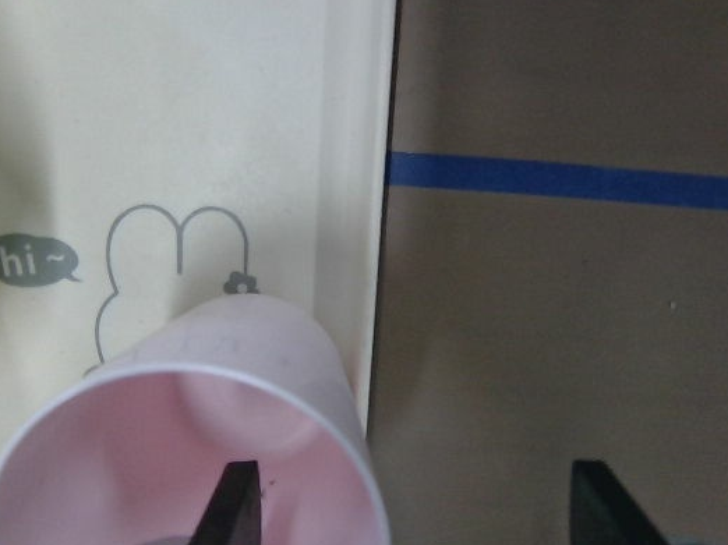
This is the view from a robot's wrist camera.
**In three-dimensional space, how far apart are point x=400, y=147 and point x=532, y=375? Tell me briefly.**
The vector from point x=400, y=147 to point x=532, y=375 has a length of 3.3 in.

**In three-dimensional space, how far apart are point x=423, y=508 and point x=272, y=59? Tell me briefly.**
The vector from point x=423, y=508 to point x=272, y=59 has a length of 5.9 in.

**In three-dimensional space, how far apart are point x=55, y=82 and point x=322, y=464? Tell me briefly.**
The vector from point x=55, y=82 to point x=322, y=464 has a length of 5.2 in.

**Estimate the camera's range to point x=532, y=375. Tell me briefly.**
The z-distance from the camera to point x=532, y=375 is 8.1 in.

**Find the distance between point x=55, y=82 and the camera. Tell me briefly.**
From the lens, point x=55, y=82 is about 7.0 in away.

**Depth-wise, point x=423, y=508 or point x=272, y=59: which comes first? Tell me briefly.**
Comparing point x=423, y=508 and point x=272, y=59, the smaller distance from the camera belongs to point x=272, y=59.

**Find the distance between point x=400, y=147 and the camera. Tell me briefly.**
From the viewpoint of this photo, point x=400, y=147 is 7.3 in away.

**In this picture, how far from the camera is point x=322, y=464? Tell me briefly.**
The distance from the camera to point x=322, y=464 is 7.5 in.

